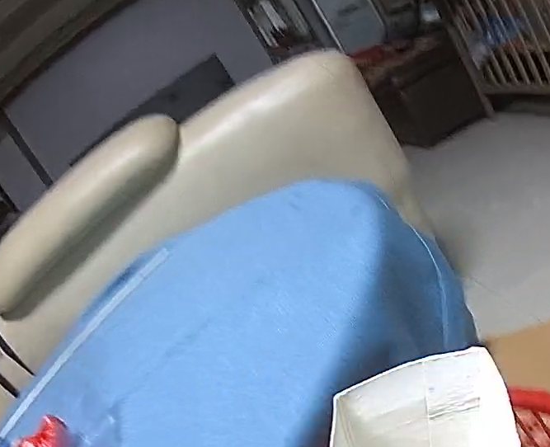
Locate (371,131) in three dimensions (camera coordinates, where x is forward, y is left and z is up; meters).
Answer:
(1.018, -0.185, 0.191)

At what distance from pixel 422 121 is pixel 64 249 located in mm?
2137

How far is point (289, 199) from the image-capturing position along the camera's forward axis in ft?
2.32

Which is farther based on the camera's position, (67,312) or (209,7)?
(209,7)

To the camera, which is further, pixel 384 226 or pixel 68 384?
pixel 68 384

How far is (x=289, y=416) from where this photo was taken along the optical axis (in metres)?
0.27

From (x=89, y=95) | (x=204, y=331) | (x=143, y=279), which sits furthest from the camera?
(x=89, y=95)

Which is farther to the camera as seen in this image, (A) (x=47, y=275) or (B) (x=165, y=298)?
(A) (x=47, y=275)

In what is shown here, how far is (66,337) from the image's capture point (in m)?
0.95

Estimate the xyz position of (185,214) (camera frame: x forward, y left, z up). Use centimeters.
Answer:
(98.4, 17.5, 2.5)

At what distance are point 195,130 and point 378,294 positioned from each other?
2.399ft

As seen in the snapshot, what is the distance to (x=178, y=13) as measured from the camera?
4.60 meters

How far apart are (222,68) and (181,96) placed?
0.45m

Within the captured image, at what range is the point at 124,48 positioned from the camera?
4584 millimetres

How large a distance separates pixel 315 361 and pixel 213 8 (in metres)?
4.91

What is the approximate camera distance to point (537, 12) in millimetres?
1736

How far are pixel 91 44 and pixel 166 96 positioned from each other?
3.212ft

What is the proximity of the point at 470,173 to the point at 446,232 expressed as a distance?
48.9cm

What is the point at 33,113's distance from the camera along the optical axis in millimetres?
4541

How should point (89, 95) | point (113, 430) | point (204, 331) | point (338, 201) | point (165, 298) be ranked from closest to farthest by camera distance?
1. point (113, 430)
2. point (204, 331)
3. point (338, 201)
4. point (165, 298)
5. point (89, 95)

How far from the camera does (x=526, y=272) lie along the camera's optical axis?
1.26 m

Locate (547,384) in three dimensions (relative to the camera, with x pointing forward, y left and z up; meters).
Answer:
(0.374, -0.233, -0.133)

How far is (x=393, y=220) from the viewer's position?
0.46 m
